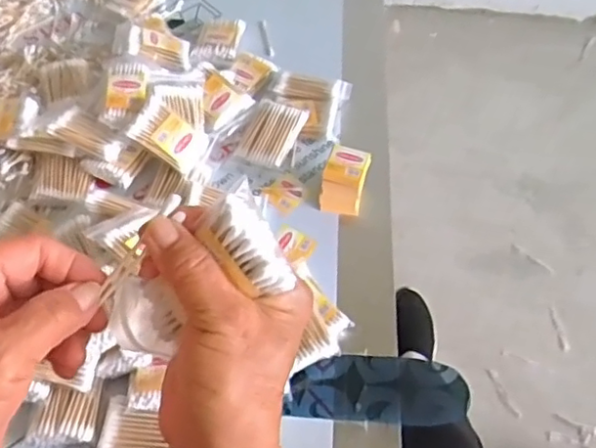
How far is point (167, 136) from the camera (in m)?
0.641
